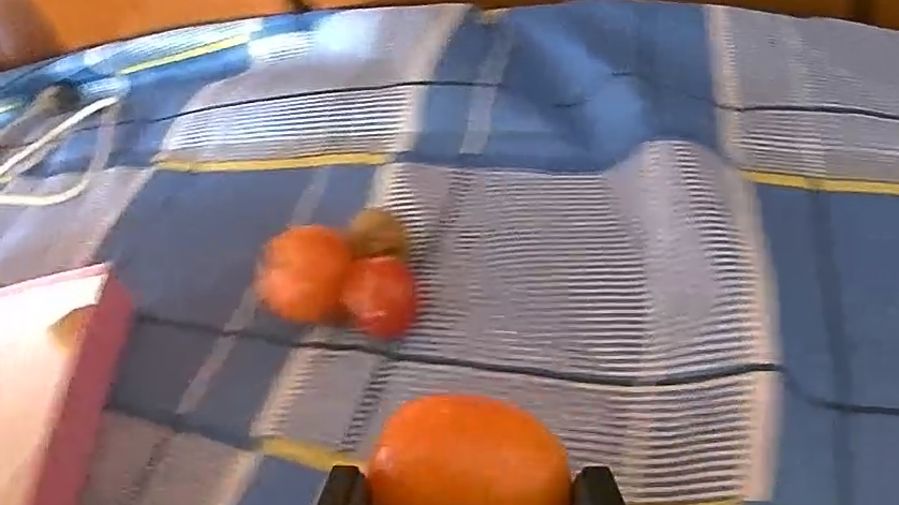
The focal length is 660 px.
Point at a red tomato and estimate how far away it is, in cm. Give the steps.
Position in the image: (378, 292)
Opposite edges: (374, 256), (384, 338)
Span in the image = sqrt((384 - 374)**2 + (338 - 256)**2) = 83 px
Actual span ~ 3.0 cm
Depth = focal length * actual span / span in the image = 660 * 3.0 / 83 = 23.9 cm
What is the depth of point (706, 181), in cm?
23.9
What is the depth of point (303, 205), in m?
0.313
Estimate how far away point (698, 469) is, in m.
0.179
